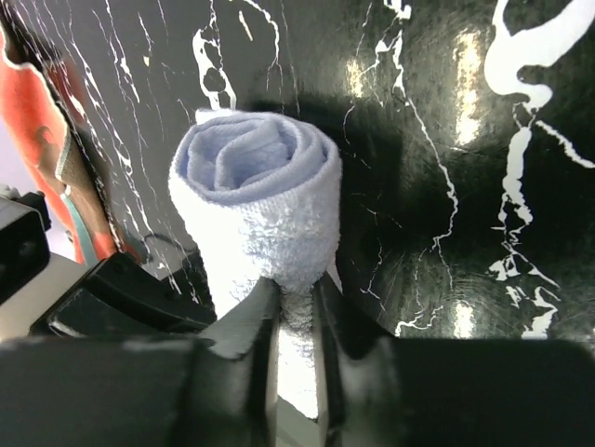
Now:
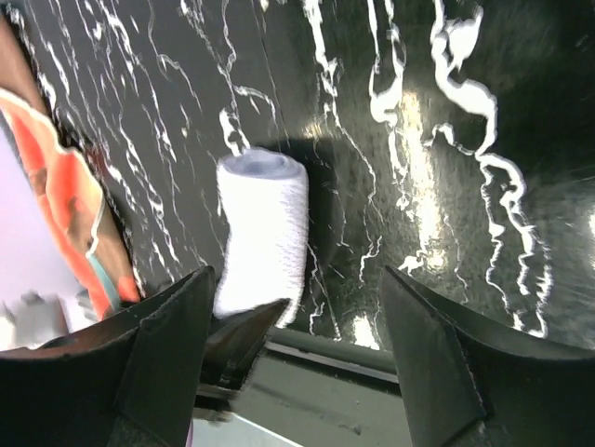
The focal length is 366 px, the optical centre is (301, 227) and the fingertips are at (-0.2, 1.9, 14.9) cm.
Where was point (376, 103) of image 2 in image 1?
[506, 48]
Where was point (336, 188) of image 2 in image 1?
[374, 204]
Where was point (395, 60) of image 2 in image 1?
out of view
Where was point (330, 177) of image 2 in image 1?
[366, 182]
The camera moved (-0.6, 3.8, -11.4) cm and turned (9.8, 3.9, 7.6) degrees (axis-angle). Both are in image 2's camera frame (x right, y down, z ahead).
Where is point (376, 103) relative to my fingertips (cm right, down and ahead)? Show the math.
Same point in image 1: (506, 48)
Lens distortion: small
With the camera's turn undone = (506, 48) rotated by (-9.8, -3.9, -7.6) degrees = (443, 103)
Parallax in x = 443 − 376 = 67 px
Pixels from centre = 443 − 301 = 142 px
Depth = (focal length × move right − pixels from centre × move ahead) / parallax = (366 × (-0.6) − 142 × (-11.4)) / 67 = (-219.6 − (-1618.8)) / 67 = 1399.2 / 67 = 20.9 cm
Right of the camera = (x − centre x) × depth / focal length = (376 − 301) × 20.9 / 366 = 4.3 cm
Down from the camera = (y − centre y) × depth / focal length = (103 − 227) × 20.9 / 366 = -7.1 cm
Offset = (right, down, depth) − fingertips = (4.3, -7.1, 20.9) − (-0.2, 1.9, 14.9) = (4.5, -9.0, 6.0) cm
Between the fingers? no
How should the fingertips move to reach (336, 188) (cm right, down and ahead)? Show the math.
Same point in image 1: (374, 204)
Lens distortion: small
With the camera's turn undone = (374, 204) rotated by (-9.8, -3.9, -7.6) degrees = (349, 259)
Parallax in y = 259 − 188 = 71 px
Pixels from centre = 259 − 227 = 32 px
Depth = (focal length × move down − pixels from centre × move ahead) / parallax = (366 × 3.8 − 32 × (-11.4)) / 71 = (1390.8 − (-364.8)) / 71 = 1755.6 / 71 = 24.7 cm
Right of the camera = (x − centre x) × depth / focal length = (336 − 301) × 24.7 / 366 = 2.4 cm
Down from the camera = (y − centre y) × depth / focal length = (188 − 227) × 24.7 / 366 = -2.6 cm
Offset = (right, down, depth) − fingertips = (2.4, -2.6, 24.7) − (-0.2, 1.9, 14.9) = (2.6, -4.5, 9.8) cm
Between the fingers? no
